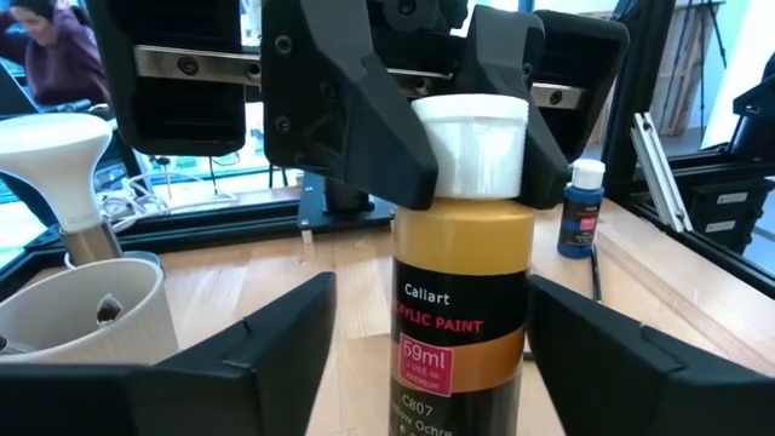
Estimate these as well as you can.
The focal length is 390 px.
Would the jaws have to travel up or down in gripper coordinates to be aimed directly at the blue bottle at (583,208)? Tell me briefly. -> Move the gripper down.
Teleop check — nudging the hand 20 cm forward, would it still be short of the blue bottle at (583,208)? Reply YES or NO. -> YES
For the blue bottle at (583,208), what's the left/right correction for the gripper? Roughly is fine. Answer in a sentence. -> Compared with the fingertips, the blue bottle at (583,208) sits off to the side by 18 cm right.
